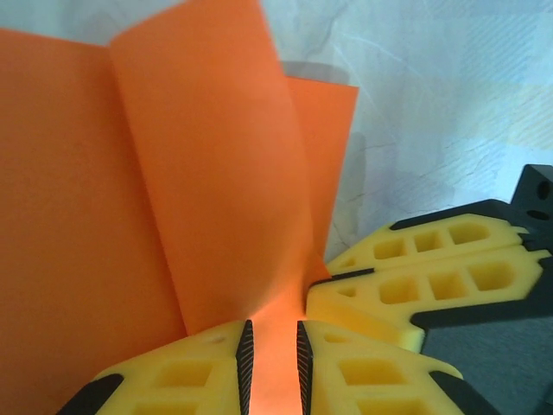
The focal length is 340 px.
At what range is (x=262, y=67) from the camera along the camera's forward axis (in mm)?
74

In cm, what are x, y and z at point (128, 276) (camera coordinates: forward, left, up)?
(6.8, 2.9, -1.4)

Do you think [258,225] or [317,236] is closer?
[258,225]

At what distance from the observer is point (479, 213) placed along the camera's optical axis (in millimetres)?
111

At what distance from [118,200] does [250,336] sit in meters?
0.048

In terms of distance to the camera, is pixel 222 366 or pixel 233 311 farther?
pixel 233 311

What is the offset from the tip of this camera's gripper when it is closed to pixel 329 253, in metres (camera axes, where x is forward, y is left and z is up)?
(0.026, -0.019, 0.019)

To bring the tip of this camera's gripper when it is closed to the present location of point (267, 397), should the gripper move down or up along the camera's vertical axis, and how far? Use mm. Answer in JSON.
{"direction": "down", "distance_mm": 27}

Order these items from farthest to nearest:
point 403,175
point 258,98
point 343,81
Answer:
point 403,175
point 343,81
point 258,98

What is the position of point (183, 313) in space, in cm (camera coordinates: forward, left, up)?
(7.9, 2.1, -2.5)

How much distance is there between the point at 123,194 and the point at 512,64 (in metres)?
0.231

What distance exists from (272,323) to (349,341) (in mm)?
32

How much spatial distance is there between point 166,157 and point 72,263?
0.083 ft

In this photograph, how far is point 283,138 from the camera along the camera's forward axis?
0.273 feet

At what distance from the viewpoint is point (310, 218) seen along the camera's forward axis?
0.333ft

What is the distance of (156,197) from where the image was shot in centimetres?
6.6

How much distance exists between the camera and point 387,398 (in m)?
0.056

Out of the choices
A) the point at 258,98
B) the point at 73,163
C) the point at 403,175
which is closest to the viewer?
the point at 73,163

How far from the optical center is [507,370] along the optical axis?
0.265 ft

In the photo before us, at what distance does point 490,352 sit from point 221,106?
83 millimetres

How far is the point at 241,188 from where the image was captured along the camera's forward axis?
3.12 inches

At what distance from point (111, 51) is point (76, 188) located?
0.023 meters

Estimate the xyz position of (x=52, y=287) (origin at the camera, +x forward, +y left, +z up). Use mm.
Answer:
(58, 38, -14)

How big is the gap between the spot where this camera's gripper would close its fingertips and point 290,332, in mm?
18

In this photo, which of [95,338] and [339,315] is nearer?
[95,338]

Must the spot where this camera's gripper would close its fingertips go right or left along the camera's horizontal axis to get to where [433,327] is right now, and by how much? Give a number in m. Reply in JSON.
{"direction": "right", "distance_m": 0.037}

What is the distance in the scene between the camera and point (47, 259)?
5.7cm
